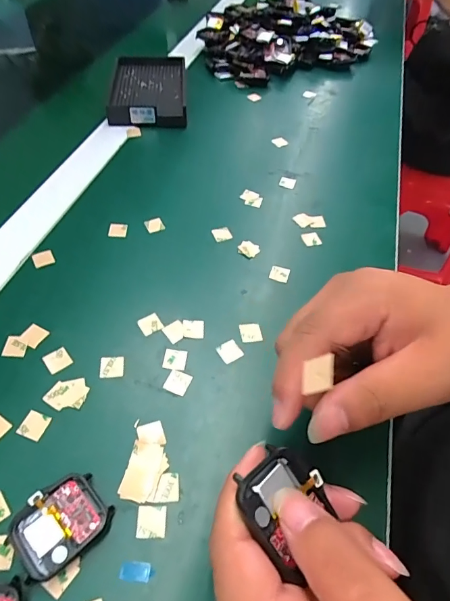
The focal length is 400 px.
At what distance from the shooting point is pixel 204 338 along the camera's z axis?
11.61 inches

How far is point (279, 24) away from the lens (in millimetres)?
577

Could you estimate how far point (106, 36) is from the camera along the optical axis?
1133 millimetres

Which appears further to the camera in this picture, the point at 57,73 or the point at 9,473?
the point at 57,73

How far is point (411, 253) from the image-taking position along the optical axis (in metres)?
1.39

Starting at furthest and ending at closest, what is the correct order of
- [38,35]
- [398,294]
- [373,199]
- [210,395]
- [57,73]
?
[57,73] → [38,35] → [373,199] → [210,395] → [398,294]

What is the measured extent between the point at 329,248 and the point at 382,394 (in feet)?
0.68

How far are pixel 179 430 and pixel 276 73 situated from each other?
0.50m

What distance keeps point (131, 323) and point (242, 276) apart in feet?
0.32

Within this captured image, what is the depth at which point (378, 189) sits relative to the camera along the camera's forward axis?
0.43 meters

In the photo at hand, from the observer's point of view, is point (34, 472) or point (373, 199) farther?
point (373, 199)

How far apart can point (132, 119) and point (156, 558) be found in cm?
42.5

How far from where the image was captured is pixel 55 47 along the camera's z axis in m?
1.15

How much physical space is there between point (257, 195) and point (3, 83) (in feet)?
3.94

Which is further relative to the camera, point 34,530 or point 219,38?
point 219,38

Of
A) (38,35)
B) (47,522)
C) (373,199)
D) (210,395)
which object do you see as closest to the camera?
(47,522)

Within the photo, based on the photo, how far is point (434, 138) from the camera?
88.6 cm

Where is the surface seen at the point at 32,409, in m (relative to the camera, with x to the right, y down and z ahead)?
(-0.121, 0.069, 0.254)

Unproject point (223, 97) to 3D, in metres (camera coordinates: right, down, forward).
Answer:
(-0.001, -0.267, 0.530)

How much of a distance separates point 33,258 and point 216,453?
21.6cm

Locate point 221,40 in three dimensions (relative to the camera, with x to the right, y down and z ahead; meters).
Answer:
(-0.004, -0.372, 0.577)

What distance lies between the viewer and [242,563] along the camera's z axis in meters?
0.15

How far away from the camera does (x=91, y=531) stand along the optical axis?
0.21 m
